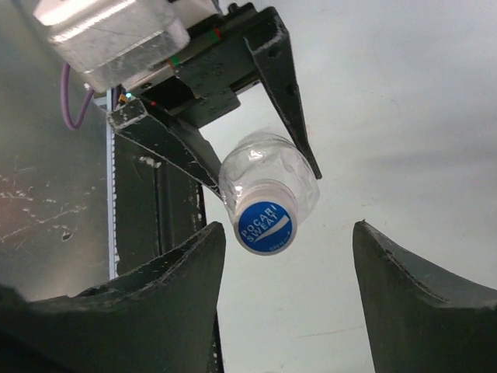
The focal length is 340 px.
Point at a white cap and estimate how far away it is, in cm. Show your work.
Location: (265, 221)
Edge pixels: (233, 217), (296, 217)
Size in the image = 296 - 233 = 63 px
Actual size ≈ 2.9 cm
Distance = focal length · actual size / size in the image = 340 · 2.9 / 63 = 15.7 cm
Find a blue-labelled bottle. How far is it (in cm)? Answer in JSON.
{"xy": [269, 186], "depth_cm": 16.7}
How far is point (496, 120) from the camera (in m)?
0.502
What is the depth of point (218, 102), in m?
0.233
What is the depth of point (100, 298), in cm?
6.9
